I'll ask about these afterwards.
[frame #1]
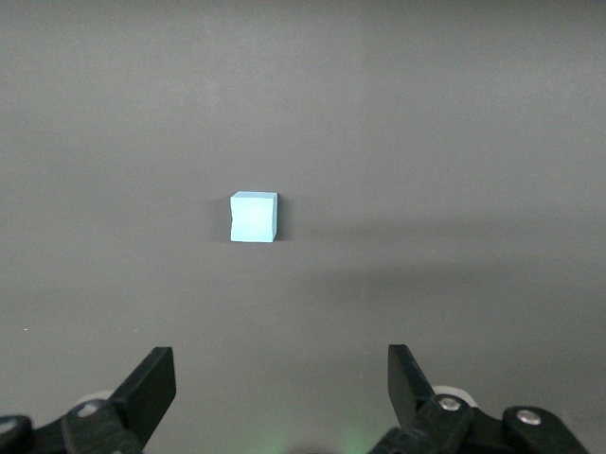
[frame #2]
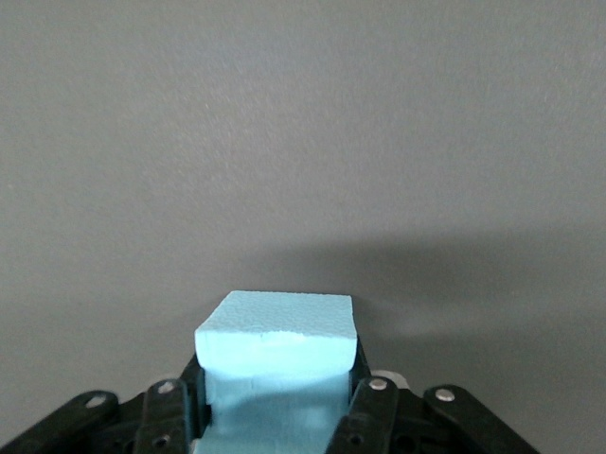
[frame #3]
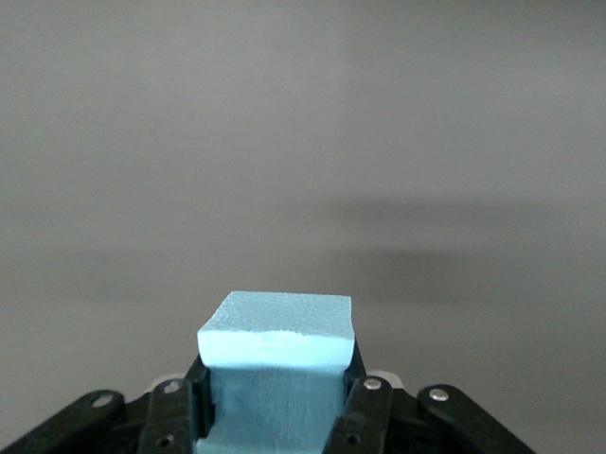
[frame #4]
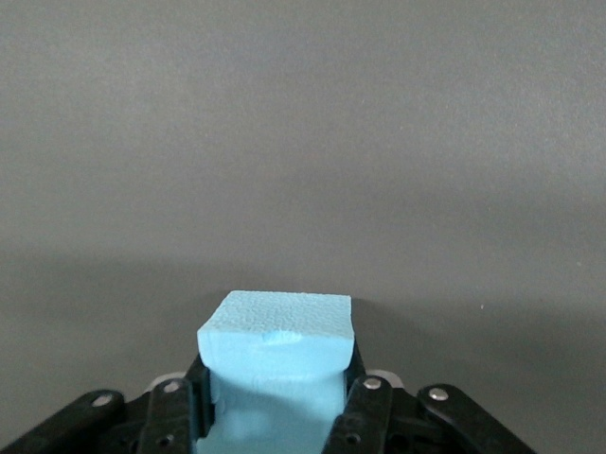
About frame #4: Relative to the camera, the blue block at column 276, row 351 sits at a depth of 13.3 centimetres.
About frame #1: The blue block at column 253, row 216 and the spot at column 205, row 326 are 23.4 centimetres apart.
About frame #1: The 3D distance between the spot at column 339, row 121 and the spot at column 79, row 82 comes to 37.8 centimetres.
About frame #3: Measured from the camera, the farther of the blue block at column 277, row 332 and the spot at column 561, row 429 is the spot at column 561, row 429.
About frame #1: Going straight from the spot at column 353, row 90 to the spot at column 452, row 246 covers 28.1 centimetres.
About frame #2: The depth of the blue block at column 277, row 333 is 12.7 centimetres.
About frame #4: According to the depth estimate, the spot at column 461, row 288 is 18.5 centimetres from the camera.
